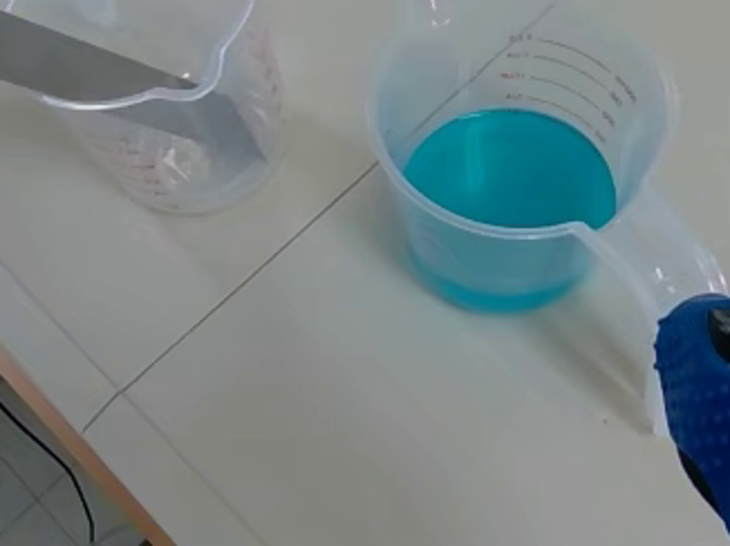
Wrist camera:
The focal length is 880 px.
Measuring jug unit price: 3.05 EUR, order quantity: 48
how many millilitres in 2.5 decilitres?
2.5 decilitres is 250 millilitres.
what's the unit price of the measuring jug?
The measuring jug's unit price is 3.05 EUR.
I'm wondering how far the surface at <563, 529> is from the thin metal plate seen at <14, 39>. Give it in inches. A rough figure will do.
10
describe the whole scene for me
A pale work surface with a wood-coloured edge holds two translucent measuring jugs, one partly filled with blue liquid and one with a flat grey piece in it. A blue textured gripper tip comes in from the right, by a jug handle. Tiled floor and a black cable show at the lower left.
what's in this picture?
Two clear plastic measuring jugs on a pale tabletop, one with blue liquid in it and the other with a flat grey strip sticking into it.
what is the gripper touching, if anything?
a clear jug's handle
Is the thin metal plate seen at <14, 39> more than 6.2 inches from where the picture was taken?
Yes
